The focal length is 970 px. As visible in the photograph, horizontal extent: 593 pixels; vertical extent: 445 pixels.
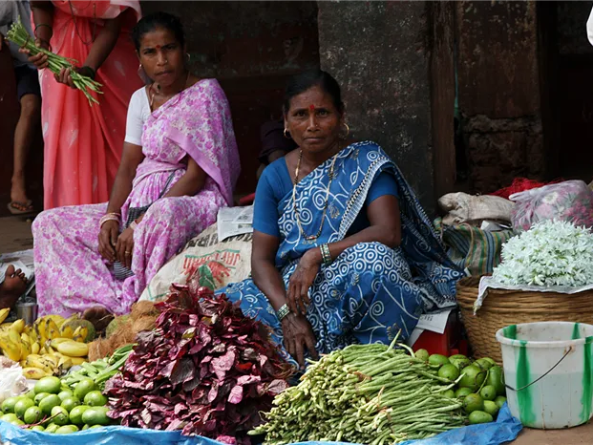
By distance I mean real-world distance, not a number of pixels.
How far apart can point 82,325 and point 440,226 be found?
196 cm

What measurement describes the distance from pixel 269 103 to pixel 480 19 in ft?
6.59

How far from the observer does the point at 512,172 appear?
23.1ft

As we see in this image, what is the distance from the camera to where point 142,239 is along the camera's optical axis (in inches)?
204

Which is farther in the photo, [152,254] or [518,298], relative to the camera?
[152,254]

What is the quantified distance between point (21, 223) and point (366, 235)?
4.63 meters

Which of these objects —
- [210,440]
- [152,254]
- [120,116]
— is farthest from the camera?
[120,116]

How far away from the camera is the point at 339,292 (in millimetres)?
4099

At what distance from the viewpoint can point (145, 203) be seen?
543 cm

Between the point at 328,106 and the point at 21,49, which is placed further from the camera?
the point at 21,49

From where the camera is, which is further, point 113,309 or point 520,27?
point 520,27

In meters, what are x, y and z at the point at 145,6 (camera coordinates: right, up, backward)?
(-1.29, 1.85, -8.27)

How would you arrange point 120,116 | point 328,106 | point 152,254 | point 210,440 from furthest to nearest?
point 120,116 > point 152,254 > point 328,106 > point 210,440

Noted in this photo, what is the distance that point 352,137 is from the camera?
5.22 meters

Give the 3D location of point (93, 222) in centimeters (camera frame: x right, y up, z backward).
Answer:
(-117, 0, -555)

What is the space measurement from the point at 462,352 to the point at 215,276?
4.32 feet

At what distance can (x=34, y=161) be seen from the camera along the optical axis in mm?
8168

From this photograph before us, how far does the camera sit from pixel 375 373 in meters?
3.67

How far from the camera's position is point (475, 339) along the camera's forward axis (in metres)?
4.31

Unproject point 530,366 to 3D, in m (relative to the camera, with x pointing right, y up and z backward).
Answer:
(0.85, -0.52, -3.53)

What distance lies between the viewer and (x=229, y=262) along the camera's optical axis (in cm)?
501

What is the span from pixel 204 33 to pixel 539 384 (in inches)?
217

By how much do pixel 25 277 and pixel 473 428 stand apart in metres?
3.22
